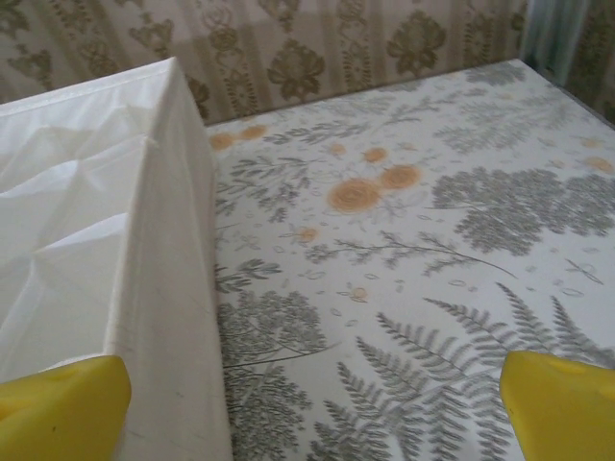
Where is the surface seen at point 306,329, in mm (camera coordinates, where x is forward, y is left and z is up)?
(222, 3, -59)

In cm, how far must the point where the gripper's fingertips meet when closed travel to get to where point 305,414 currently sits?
11.0

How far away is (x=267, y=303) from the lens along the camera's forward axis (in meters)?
0.240

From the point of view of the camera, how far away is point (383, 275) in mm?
238

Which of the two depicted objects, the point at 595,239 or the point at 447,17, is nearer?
the point at 595,239

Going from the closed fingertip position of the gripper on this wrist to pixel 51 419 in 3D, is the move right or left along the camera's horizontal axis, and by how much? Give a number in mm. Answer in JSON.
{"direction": "left", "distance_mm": 48}

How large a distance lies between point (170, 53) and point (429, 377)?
41.1 cm

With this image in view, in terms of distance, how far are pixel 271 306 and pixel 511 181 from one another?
7.73 inches

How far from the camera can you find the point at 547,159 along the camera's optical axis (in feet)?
0.934

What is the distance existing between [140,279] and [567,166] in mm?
296

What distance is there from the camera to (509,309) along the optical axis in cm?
20.6

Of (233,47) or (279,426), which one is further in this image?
(233,47)

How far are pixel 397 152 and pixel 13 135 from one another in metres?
0.309

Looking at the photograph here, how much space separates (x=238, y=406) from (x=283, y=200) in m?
0.164

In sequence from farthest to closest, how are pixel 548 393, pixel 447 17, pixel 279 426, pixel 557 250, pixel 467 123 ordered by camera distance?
pixel 447 17, pixel 467 123, pixel 557 250, pixel 279 426, pixel 548 393

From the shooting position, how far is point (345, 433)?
178 millimetres

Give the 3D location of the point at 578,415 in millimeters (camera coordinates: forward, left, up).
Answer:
(69, -49, -34)

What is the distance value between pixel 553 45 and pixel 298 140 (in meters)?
0.304

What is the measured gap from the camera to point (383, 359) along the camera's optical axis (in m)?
0.200

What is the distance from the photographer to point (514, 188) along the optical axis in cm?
27.0

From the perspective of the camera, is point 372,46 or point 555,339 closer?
point 555,339

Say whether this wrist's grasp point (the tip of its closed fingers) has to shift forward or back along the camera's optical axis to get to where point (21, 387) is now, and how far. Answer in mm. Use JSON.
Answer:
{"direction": "back", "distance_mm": 19}

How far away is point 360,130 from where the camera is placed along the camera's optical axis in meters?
0.364

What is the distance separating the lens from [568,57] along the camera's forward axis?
1.332ft

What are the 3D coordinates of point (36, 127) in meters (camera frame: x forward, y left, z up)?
(0.288, 0.213, 0.080)

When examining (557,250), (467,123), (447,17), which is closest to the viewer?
(557,250)

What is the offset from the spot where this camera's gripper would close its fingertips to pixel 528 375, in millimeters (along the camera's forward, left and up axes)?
(-10, -48, 3)
